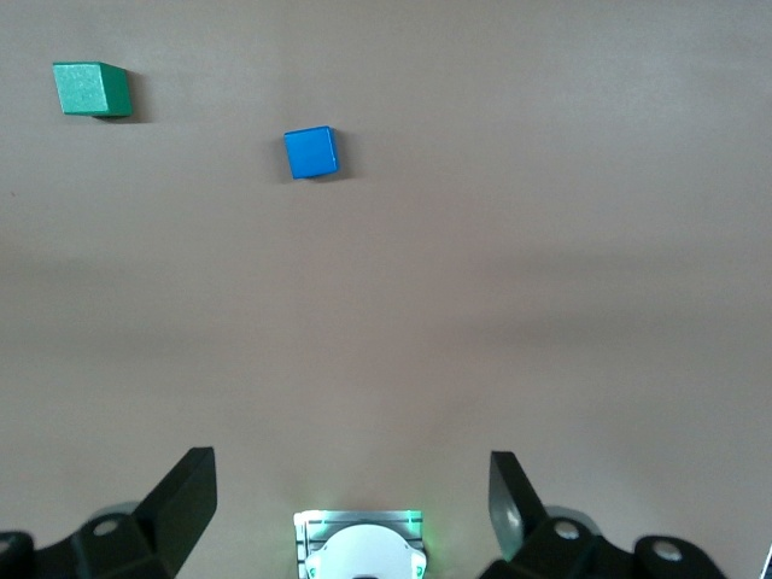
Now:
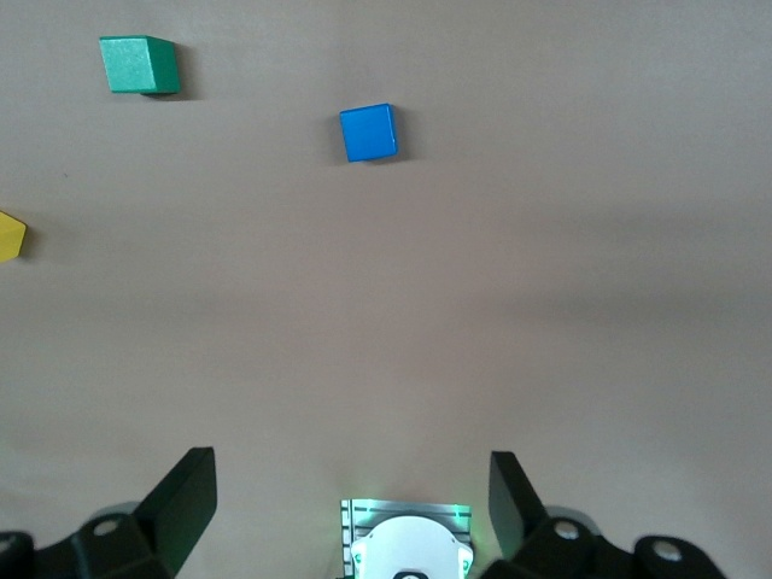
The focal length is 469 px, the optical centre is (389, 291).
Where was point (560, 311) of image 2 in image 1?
[494, 316]
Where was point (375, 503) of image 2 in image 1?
[329, 515]
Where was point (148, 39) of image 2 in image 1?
[101, 65]
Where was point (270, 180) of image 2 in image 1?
[220, 197]
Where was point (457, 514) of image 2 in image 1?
[410, 520]
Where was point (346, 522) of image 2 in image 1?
[300, 537]
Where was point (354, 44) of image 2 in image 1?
[296, 73]
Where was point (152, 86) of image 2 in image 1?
[105, 108]
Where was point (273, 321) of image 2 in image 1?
[223, 334]
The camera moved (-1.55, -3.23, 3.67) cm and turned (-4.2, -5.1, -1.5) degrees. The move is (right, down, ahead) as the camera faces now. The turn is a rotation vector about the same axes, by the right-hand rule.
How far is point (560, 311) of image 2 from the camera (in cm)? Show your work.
Same point in image 1: (494, 316)
Lens distortion: small
Corrected for the turn = (494, 316) rotated by (4.2, 5.1, 1.5) degrees = (538, 285)
Shift in y = 285 − 311 = -26 px
Pixels from centre = 285 − 291 = -6 px
Depth = (focal length × move down − pixels from centre × move ahead) / shift = (469 × (-3.23) − (-6) × 3.67) / (-26) = (-1514.87 − (-22.02)) / (-26) = -1492.85 / (-26) = 57.4 cm
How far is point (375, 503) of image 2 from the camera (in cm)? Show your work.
Same point in image 1: (329, 515)
Lens distortion: small
Corrected for the turn = (329, 515) rotated by (4.2, 5.1, 1.5) degrees = (367, 472)
Shift in y = 472 − 503 = -31 px
Pixels from centre = 472 − 291 = 181 px
Depth = (focal length × move down − pixels from centre × move ahead) / shift = (469 × (-3.23) − 181 × 3.67) / (-31) = (-1514.87 − 664.27) / (-31) = -2179.14 / (-31) = 70.3 cm
